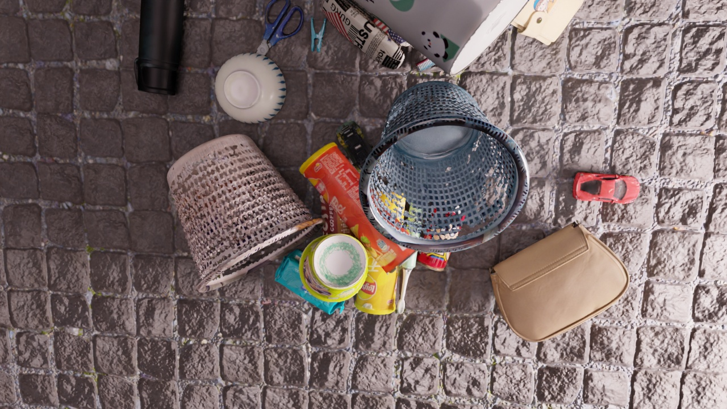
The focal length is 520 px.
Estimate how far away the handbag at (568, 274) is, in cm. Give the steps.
Opposite edges: (502, 315), (615, 253)
Physical size across the view ≈ 21.3 cm
Apparent size = √((615 - 502)² + (315 - 253)²) = 129 px
Distance = focal length · physical size / apparent size = 520 · 21.3 / 129 = 85.9 cm
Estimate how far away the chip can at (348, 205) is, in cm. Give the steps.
Opposite edges: (313, 153), (402, 263)
Physical size across the view ≈ 22.0 cm
Apparent size = √((402 - 313)² + (263 - 153)²) = 141 px
Distance = focal length · physical size / apparent size = 520 · 22.0 / 141 = 81.1 cm
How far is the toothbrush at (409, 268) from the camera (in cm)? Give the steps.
Opposite edges: (417, 233), (397, 313)
Physical size across the view ≈ 13.9 cm
Apparent size = √((417 - 397)² + (313 - 233)²) = 82 px
Distance = focal length · physical size / apparent size = 520 · 13.9 / 82 = 88.1 cm
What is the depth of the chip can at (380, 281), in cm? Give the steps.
Opposite edges: (367, 245), (368, 313)
Physical size across the view ≈ 11.6 cm
Apparent size = √((368 - 367)² + (313 - 245)²) = 68 px
Distance = focal length · physical size / apparent size = 520 · 11.6 / 68 = 88.7 cm
